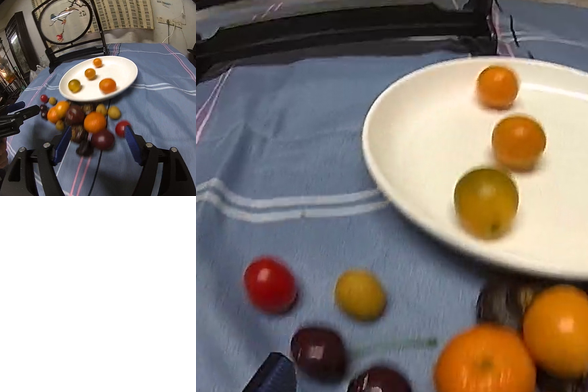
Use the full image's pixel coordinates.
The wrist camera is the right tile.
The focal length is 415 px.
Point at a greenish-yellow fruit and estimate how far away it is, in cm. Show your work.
Position in the image: (485, 202)
Edge pixels: (454, 203), (518, 203)
Span in pixels = 518 - 454 = 64 px
Real span ≈ 3.6 cm
Distance from the camera = focal length · real span / span in pixels = 415 · 3.6 / 64 = 23.3 cm
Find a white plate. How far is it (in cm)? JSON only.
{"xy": [406, 129], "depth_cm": 30.4}
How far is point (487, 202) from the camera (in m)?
0.225
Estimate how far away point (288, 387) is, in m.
0.107
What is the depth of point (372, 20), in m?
0.388
